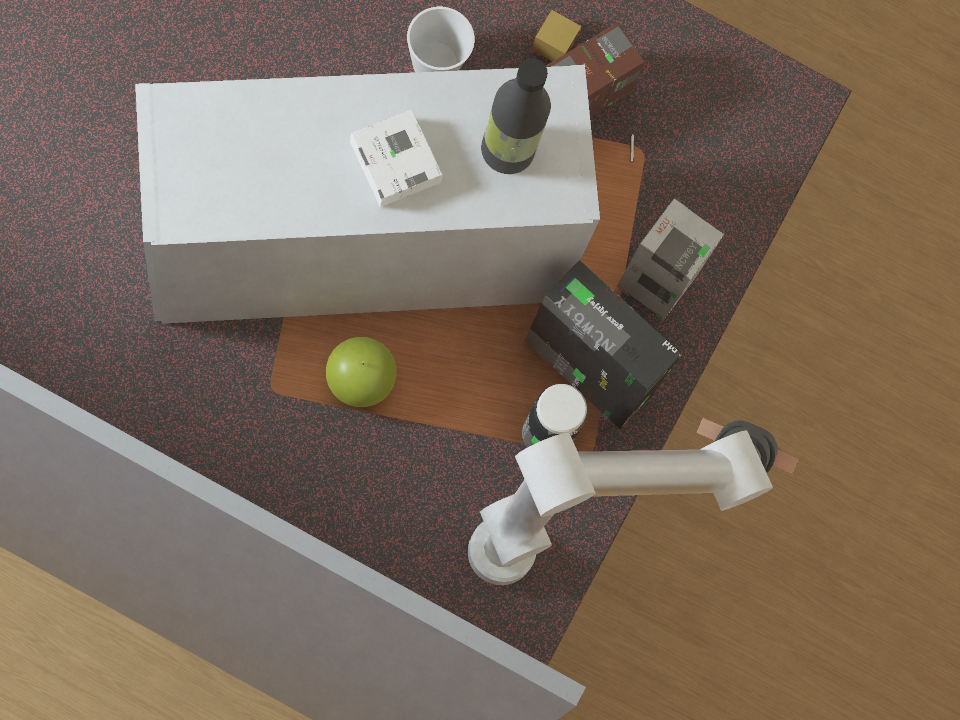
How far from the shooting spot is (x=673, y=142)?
294.6cm

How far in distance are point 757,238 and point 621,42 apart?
30.0 centimetres

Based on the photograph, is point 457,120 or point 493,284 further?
point 493,284

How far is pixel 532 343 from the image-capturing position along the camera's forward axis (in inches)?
112.05

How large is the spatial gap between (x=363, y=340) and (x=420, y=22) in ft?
1.350

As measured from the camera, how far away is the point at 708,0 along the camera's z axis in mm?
3847

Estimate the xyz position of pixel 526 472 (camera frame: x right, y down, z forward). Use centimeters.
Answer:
(4.7, 11.3, 234.4)

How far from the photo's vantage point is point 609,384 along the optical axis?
2740mm

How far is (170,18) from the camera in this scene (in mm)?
2922

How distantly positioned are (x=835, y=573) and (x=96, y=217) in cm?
137.9

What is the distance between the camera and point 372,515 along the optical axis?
2.792m

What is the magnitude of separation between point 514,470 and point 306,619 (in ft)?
1.225

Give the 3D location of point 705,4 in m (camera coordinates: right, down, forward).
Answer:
(0.370, -0.584, 3.844)

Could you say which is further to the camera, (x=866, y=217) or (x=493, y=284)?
(x=866, y=217)

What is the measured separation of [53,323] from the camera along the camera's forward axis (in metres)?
2.812

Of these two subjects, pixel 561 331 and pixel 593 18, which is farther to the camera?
pixel 593 18

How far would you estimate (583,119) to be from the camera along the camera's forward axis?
8.508 feet
